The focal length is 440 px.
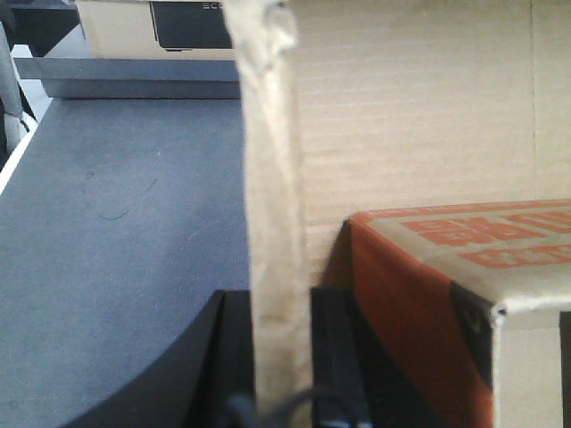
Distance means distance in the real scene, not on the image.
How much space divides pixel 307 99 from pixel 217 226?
16.44 inches

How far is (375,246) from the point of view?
19.0 centimetres

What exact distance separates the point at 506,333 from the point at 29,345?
20.52 inches

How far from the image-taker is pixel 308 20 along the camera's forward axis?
228mm

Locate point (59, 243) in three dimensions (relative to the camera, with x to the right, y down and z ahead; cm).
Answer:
(-29.5, 6.7, 60.8)

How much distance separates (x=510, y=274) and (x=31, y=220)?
0.659 m

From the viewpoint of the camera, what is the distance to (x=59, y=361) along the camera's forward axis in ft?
1.619

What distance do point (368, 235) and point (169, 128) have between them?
634 millimetres

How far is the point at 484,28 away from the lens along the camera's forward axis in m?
0.248

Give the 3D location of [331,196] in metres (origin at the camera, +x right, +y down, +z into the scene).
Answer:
(0.031, 0.001, 0.241)

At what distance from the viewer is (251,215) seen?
77 millimetres

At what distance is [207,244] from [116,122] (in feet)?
1.071

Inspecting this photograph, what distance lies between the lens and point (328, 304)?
9.4 cm

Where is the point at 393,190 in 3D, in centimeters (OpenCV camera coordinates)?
(6.7, -0.3, 25.0)

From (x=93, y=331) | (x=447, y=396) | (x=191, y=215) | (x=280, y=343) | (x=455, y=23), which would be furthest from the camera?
(x=191, y=215)

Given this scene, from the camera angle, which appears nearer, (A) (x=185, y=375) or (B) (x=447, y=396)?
(A) (x=185, y=375)

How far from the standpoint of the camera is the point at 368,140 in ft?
0.803

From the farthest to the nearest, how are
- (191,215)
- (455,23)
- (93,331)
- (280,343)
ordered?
(191,215), (93,331), (455,23), (280,343)

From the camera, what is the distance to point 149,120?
31.11 inches

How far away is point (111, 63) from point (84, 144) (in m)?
0.149

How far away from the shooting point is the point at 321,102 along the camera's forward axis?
237 millimetres

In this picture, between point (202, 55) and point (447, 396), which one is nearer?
point (447, 396)

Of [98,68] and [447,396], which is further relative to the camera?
[98,68]
